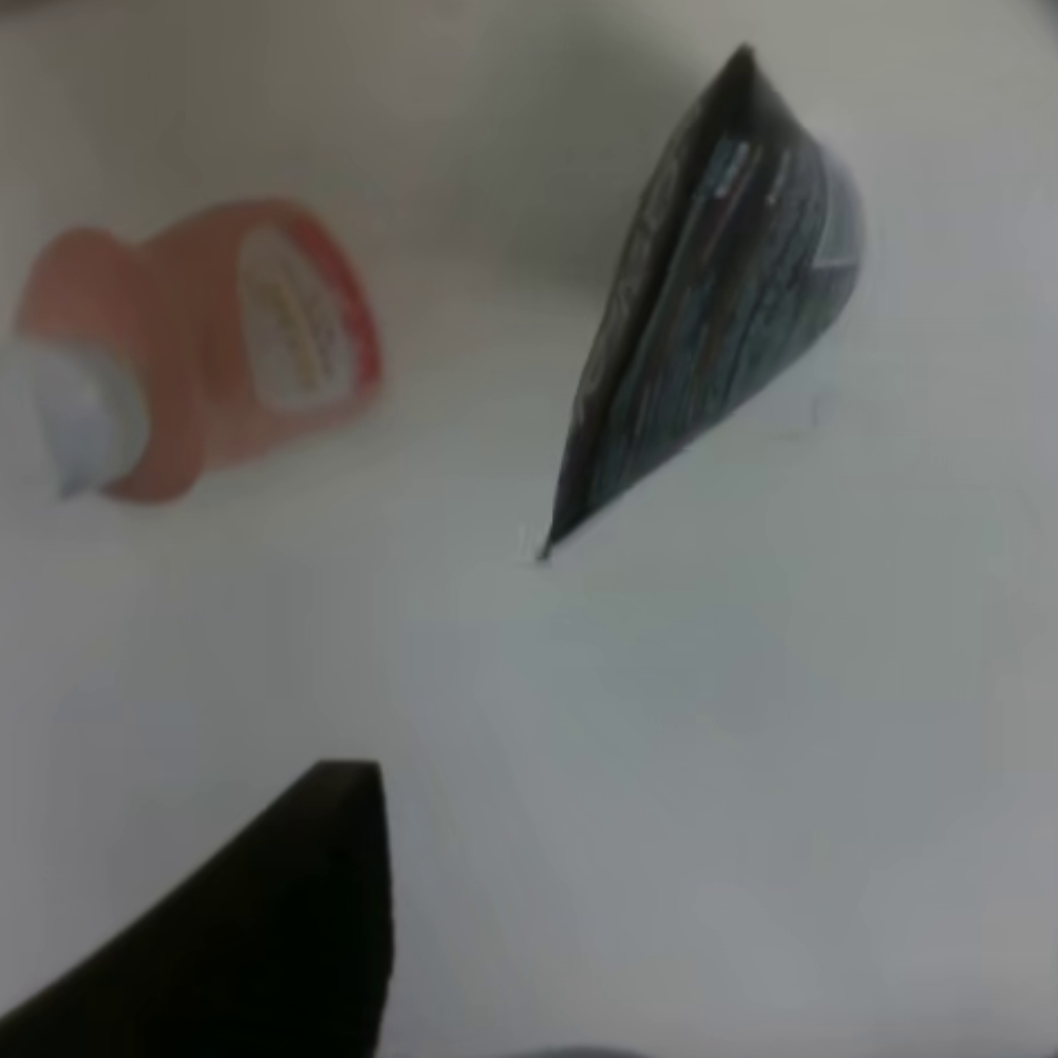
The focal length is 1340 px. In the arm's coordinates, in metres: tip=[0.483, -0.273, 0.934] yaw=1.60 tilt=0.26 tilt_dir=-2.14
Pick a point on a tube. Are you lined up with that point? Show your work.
Tube: pixel (710, 287)
Going straight down, the gripper lands at: (898, 446)
Offset right in the image ≈ -0.024 m
Offset up in the image ≈ 0.045 m
Image right, in the arm's axes = (cos(yaw), sin(yaw)) = (cos(1.60), sin(1.60)) = (-0.029, 1.000)
Image up, in the arm's axes = (-sin(yaw), cos(yaw)) = (-1.000, -0.029)
Move = offset right · image right + offset up · image up = -0.024 · (-0.029, 1.000) + 0.045 · (-1.000, -0.029) = (-0.044, -0.025) m
Target = tip + move = (0.483, -0.273) + (-0.044, -0.025) = (0.439, -0.298) m
Distance to move = √((-0.044)² + (-0.025)²) = 0.051 m
Lined up (within 0.02 m)? 0.051 ≥ 0.02, so no
